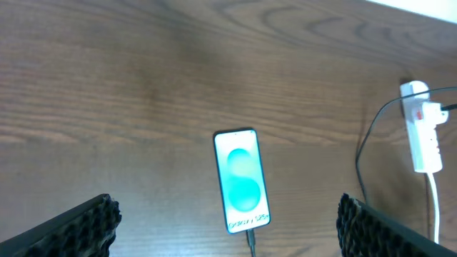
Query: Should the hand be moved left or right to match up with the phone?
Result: right
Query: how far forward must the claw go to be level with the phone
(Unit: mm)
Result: about 229 millimetres
